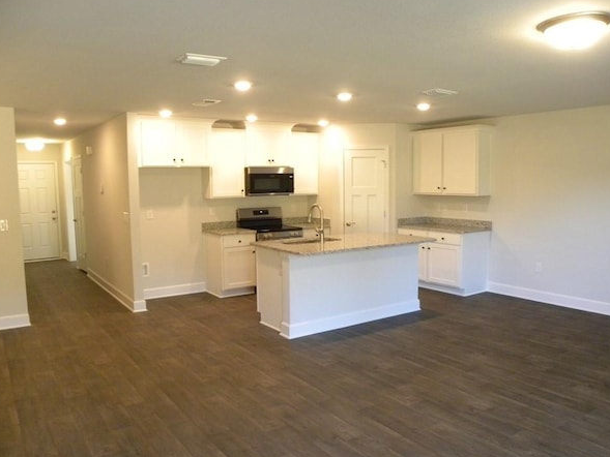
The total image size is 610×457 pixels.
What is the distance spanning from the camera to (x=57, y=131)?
774 cm

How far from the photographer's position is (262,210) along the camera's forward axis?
759 cm

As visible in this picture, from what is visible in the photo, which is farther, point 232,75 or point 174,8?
point 232,75

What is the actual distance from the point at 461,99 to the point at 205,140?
3307 millimetres

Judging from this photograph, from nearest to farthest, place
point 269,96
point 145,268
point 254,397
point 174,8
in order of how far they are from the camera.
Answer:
point 174,8, point 254,397, point 269,96, point 145,268

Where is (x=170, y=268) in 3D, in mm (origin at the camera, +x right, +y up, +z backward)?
(-1870, -555, -6940)

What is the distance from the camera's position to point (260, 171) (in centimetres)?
706

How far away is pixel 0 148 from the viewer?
526cm

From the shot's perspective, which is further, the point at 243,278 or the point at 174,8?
the point at 243,278

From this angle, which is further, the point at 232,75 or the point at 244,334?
the point at 244,334

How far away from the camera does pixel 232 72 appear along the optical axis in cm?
373

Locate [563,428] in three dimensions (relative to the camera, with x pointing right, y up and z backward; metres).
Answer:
(1.64, -1.27, -3.14)

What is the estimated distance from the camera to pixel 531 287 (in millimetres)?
6412

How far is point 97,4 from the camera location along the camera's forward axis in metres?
2.29

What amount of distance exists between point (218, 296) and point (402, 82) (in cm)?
396

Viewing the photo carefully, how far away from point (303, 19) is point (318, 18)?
0.24 ft

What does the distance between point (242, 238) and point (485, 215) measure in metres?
3.36

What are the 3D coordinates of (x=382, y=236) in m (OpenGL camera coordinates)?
(0.93, -0.09, -5.96)

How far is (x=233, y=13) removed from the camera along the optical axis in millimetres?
2427

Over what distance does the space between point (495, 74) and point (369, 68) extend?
1.07 m

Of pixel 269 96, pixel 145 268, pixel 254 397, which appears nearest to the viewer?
pixel 254 397

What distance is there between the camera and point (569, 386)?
3769 mm

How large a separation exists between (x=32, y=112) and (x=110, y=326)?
2.53 m
